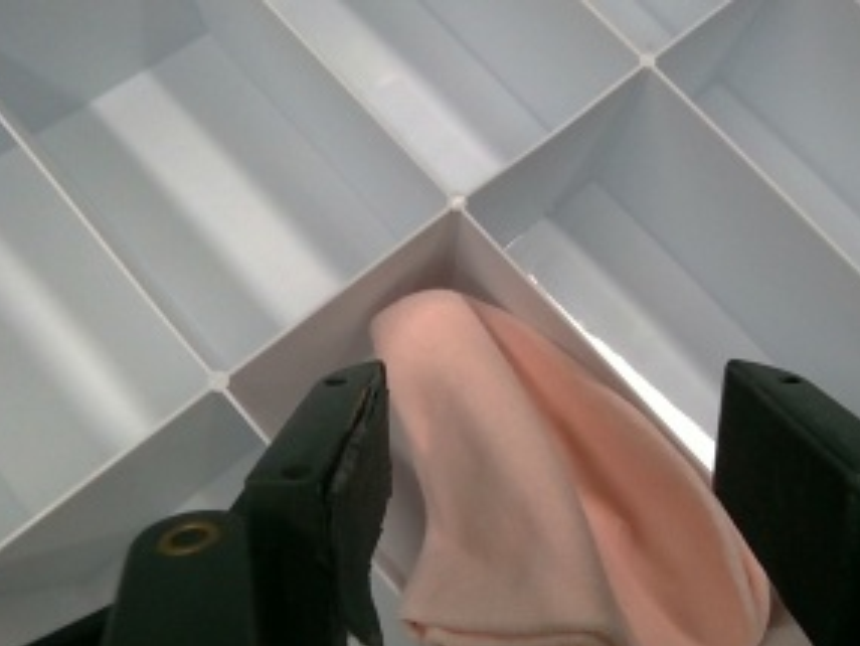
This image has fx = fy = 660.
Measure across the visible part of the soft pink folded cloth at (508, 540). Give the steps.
Actual size ≈ 5.7 cm
Edges: (416, 633), (638, 411)
Apparent size = √((638 − 416)² + (633 − 411)²) = 314 px
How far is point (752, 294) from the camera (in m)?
0.177
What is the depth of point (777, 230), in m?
0.156
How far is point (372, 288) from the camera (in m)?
0.139
